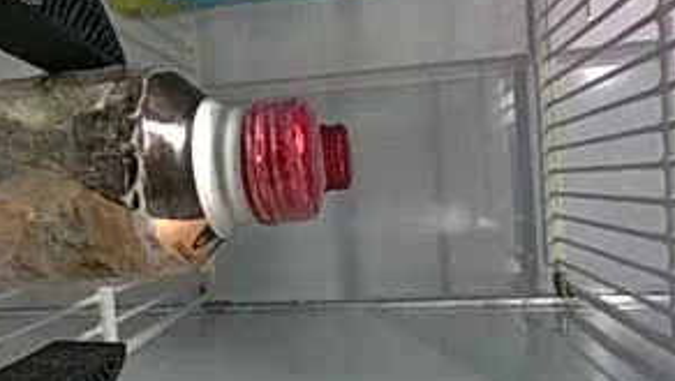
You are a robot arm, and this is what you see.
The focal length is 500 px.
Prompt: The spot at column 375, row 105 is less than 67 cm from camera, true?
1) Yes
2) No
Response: 1

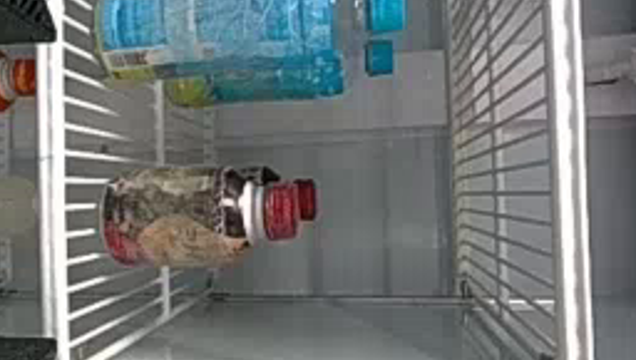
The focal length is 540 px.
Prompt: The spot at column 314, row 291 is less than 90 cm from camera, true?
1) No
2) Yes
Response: 2

